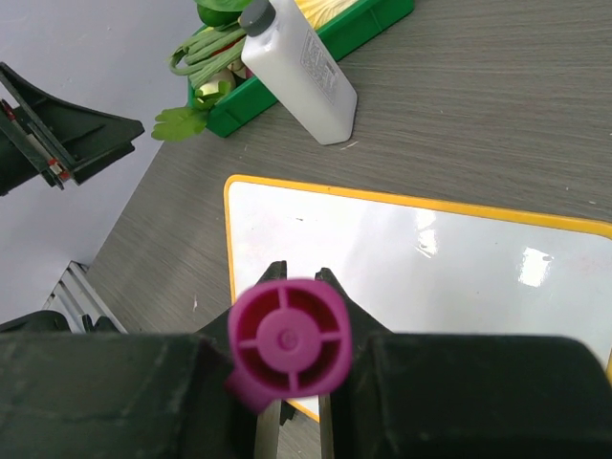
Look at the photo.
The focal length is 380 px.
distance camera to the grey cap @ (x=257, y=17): 13.4in
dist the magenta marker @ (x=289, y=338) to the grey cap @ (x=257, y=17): 14.1in
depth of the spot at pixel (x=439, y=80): 16.6in
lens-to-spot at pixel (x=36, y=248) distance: 27.0in
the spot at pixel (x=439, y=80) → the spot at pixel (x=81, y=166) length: 15.0in
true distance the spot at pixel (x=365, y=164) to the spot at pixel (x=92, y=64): 20.7in
